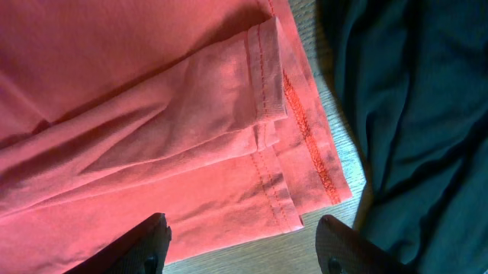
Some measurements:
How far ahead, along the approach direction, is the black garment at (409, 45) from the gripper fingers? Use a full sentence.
To be level with the black garment at (409, 45), the gripper must still advance 5.7cm.

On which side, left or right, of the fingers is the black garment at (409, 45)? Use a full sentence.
The black garment at (409, 45) is positioned to the gripper's right.

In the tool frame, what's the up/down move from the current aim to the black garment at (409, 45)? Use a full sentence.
For the arm to point straight at the black garment at (409, 45), its up/down shift in the gripper's own frame is 6.2cm up.

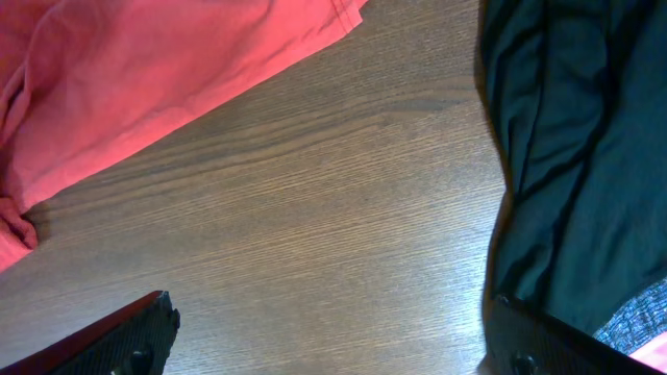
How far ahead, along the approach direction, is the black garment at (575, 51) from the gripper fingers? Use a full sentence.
To be level with the black garment at (575, 51), the gripper must still advance 18.2cm.

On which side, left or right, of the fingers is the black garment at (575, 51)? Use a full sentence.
The black garment at (575, 51) is positioned to the gripper's right.

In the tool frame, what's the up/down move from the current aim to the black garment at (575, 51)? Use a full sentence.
For the arm to point straight at the black garment at (575, 51), its up/down shift in the gripper's own frame is 6.0cm up.

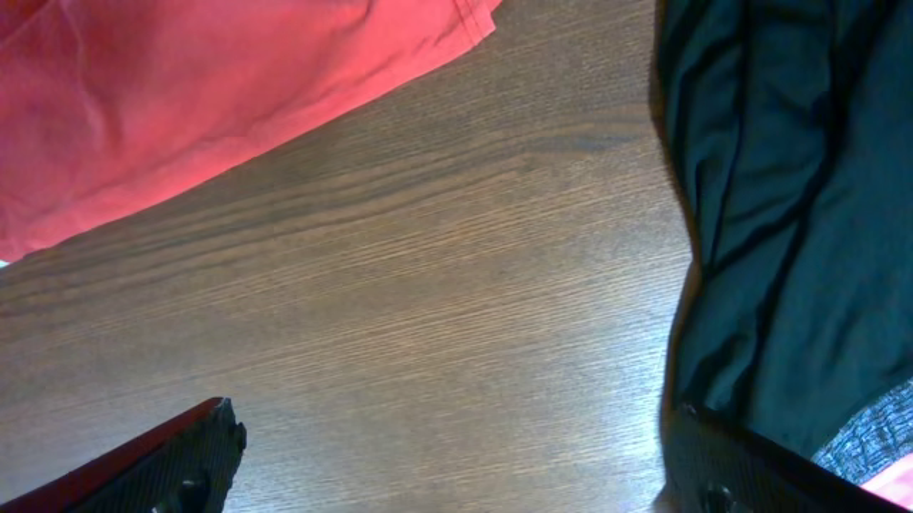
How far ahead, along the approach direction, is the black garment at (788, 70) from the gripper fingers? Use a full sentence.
To be level with the black garment at (788, 70), the gripper must still advance 18.2cm.

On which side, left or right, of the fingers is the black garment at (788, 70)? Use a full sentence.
The black garment at (788, 70) is positioned to the gripper's right.

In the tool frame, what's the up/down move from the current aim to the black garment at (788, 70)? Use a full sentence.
For the arm to point straight at the black garment at (788, 70), its up/down shift in the gripper's own frame is 6.0cm up.

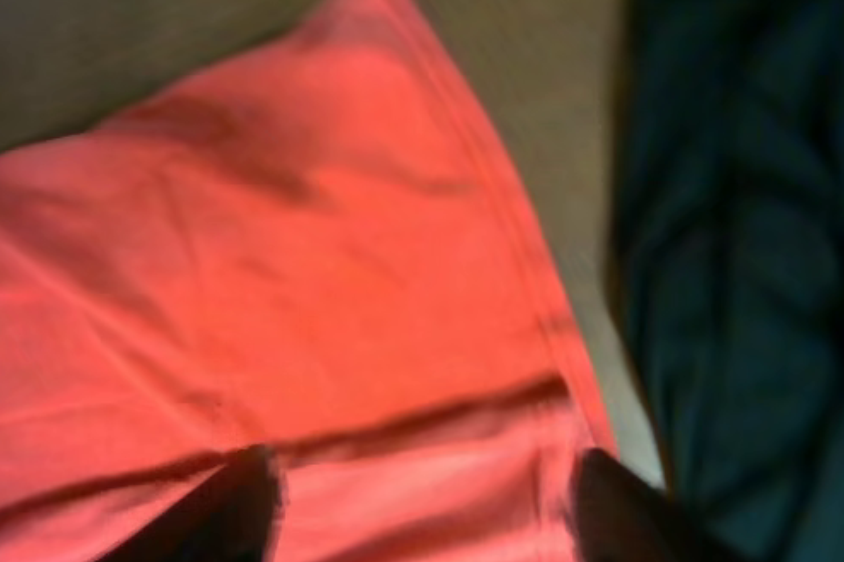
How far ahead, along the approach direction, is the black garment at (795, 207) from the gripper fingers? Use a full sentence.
To be level with the black garment at (795, 207), the gripper must still advance 12.7cm.

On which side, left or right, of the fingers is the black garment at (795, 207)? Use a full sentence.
The black garment at (795, 207) is positioned to the gripper's right.

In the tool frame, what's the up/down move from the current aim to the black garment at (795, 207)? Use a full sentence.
For the arm to point straight at the black garment at (795, 207), its up/down shift in the gripper's own frame is 0.7cm up.

